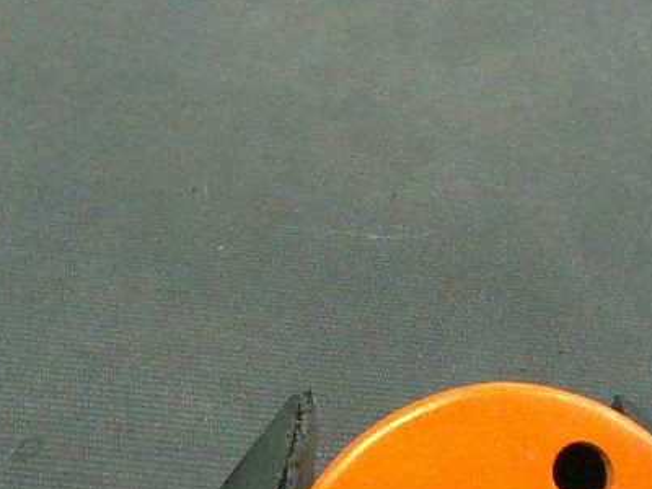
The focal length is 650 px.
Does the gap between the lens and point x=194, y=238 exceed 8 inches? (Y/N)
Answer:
Y
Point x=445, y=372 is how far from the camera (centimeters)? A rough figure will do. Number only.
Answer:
27
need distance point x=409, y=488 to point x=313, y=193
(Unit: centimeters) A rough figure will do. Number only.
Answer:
26
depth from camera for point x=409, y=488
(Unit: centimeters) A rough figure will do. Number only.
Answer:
6
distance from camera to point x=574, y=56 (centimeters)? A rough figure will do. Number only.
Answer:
40
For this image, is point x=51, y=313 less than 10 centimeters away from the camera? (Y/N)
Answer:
N
